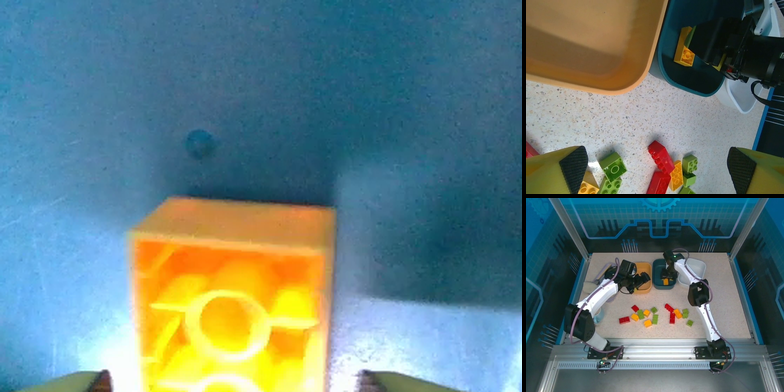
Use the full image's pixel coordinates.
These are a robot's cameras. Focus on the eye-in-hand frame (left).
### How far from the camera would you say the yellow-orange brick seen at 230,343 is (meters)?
0.091 m.

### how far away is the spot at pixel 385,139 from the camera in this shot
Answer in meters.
0.099 m.

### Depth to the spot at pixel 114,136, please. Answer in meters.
0.108 m.

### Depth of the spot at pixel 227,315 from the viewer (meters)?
0.092 m.

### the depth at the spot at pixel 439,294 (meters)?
0.105 m.

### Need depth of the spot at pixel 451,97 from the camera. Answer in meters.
0.095 m.

